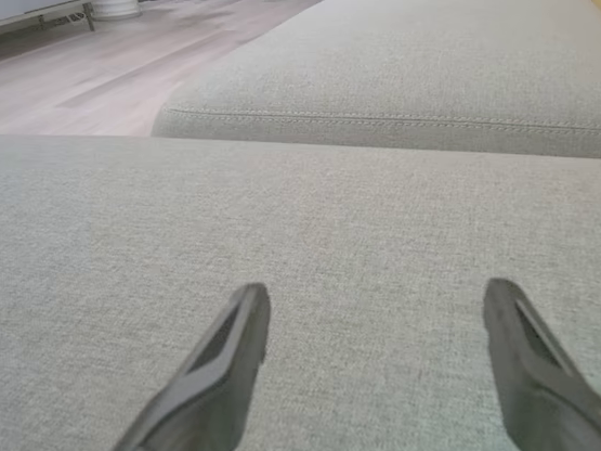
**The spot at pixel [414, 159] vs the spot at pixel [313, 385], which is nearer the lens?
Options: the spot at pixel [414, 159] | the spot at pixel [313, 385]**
the spot at pixel [313, 385]

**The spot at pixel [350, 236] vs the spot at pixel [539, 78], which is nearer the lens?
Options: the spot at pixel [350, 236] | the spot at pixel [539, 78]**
the spot at pixel [350, 236]

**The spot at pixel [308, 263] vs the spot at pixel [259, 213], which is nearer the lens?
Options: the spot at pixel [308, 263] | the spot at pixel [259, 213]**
the spot at pixel [308, 263]

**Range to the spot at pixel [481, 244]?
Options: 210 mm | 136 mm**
210 mm

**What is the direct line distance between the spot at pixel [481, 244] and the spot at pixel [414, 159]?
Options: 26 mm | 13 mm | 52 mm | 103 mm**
103 mm

